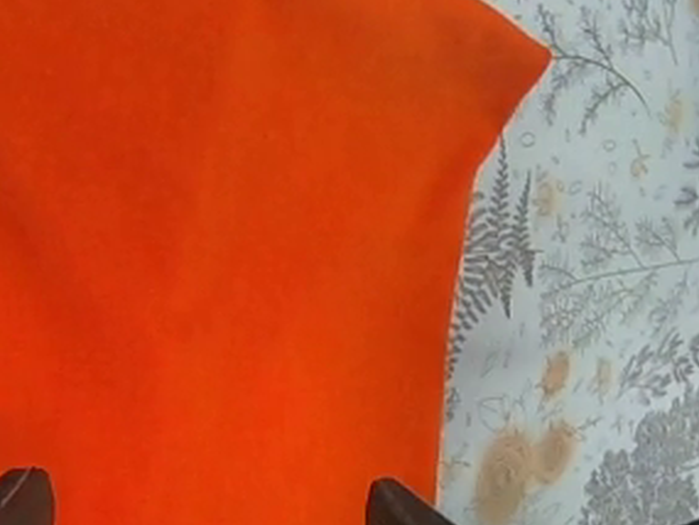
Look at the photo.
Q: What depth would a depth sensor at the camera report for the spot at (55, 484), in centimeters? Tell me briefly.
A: Maybe 21.1 centimeters.
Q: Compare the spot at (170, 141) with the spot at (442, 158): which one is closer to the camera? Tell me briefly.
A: The spot at (170, 141).
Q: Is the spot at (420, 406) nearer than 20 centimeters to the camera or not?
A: Nope
